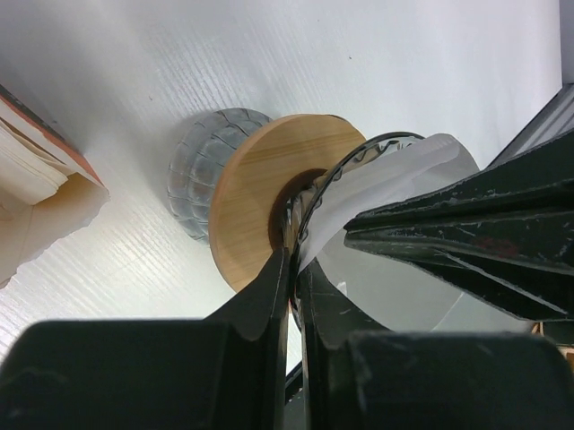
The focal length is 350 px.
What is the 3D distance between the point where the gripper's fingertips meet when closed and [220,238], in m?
0.05

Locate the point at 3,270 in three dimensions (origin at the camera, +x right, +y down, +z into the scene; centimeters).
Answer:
(-9.7, 1.9, 11.6)

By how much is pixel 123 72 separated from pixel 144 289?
15.7 centimetres

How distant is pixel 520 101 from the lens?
51.5cm

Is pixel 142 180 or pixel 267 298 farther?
pixel 142 180

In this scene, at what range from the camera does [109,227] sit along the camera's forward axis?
0.24m

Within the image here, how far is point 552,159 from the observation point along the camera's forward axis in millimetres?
96

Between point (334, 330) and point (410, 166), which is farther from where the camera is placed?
point (410, 166)

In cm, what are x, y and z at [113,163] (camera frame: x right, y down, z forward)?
(-12.1, -3.5, 23.7)

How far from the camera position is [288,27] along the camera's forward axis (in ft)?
0.93

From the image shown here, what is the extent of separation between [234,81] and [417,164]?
0.18 meters

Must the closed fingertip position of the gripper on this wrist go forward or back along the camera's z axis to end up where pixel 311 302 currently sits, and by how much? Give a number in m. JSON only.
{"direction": "back", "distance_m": 0.060}

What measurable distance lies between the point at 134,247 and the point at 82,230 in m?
0.04

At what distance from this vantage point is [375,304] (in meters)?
0.18

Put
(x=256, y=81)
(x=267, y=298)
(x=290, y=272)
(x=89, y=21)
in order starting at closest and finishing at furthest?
(x=267, y=298) < (x=290, y=272) < (x=89, y=21) < (x=256, y=81)

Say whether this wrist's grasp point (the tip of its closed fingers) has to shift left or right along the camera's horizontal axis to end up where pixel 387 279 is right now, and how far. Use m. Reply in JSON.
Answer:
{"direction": "right", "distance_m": 0.049}

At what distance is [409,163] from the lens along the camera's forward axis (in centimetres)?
13.9

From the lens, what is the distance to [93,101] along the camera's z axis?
22.2 cm

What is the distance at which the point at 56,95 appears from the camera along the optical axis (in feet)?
0.69

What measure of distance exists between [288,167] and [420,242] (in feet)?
0.29

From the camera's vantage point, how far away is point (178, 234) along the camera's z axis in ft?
0.90

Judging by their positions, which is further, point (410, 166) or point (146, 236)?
point (146, 236)

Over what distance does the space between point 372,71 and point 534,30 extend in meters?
0.33

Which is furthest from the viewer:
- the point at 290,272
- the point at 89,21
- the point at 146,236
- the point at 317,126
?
the point at 146,236

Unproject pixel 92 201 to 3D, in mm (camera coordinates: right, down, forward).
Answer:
(-70, -5, 123)

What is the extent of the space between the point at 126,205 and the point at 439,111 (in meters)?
0.36

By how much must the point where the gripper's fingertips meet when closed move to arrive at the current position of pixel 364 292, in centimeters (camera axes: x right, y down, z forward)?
(3.6, 2.0, 3.0)
